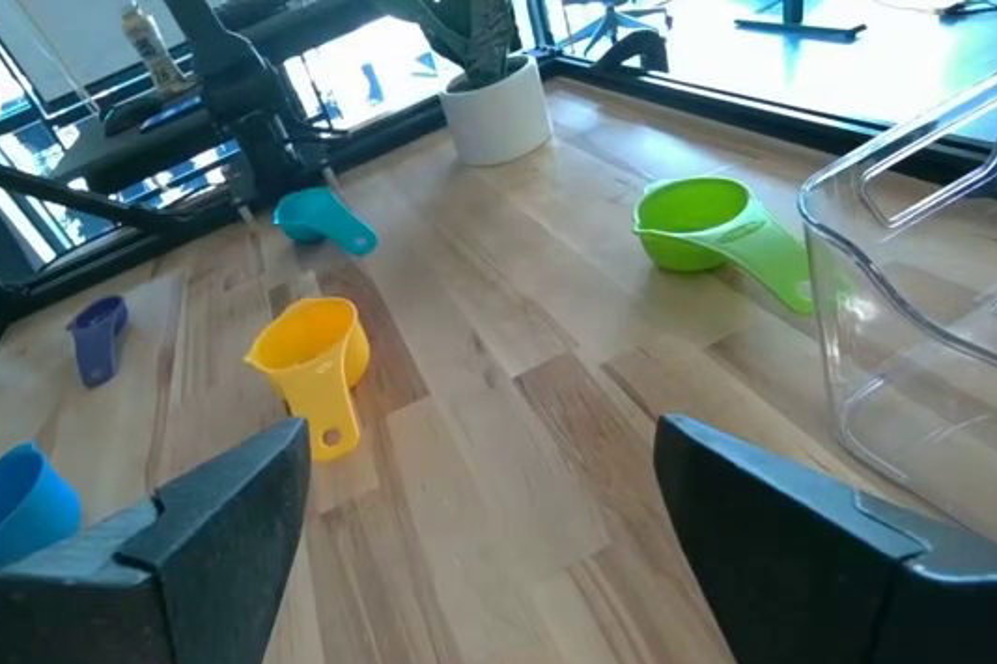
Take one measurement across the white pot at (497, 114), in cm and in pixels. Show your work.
Actual size: about 9.4 cm
Opposite edges: (451, 128), (545, 97)
Size in the image = sqrt((545 - 451)^2 + (128 - 97)^2) = 99 px
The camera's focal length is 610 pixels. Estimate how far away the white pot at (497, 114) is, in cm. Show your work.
Distance = focal length * actual size / size in the image = 610 * 9.4 / 99 = 57.9 cm
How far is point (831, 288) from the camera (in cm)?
21.5
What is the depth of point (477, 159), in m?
0.60
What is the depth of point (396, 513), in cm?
29.6
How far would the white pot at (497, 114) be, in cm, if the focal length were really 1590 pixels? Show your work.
Distance = focal length * actual size / size in the image = 1590 * 9.4 / 99 = 151.0 cm
